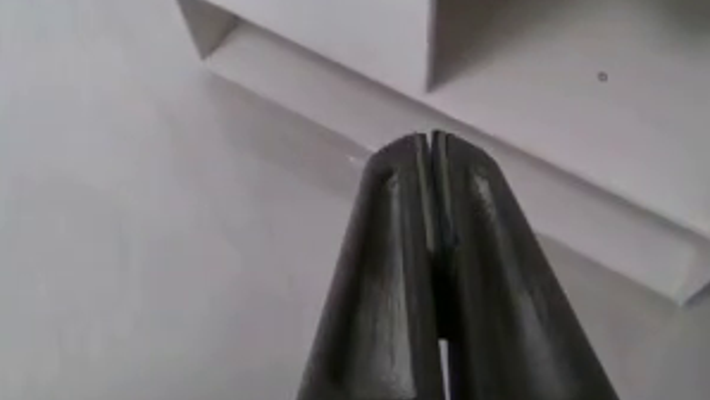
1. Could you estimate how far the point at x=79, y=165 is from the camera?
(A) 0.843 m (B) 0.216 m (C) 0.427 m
(A)
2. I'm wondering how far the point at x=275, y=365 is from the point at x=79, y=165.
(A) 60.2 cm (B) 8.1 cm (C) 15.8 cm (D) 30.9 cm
(D)
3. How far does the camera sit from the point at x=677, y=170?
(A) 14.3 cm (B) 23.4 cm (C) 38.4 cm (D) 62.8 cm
(D)
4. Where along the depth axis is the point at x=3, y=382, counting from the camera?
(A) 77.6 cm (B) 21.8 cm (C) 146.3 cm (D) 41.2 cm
(A)
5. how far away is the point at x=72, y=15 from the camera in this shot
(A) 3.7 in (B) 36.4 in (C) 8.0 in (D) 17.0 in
(B)
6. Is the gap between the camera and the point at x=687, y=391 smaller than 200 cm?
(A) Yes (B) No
(A)
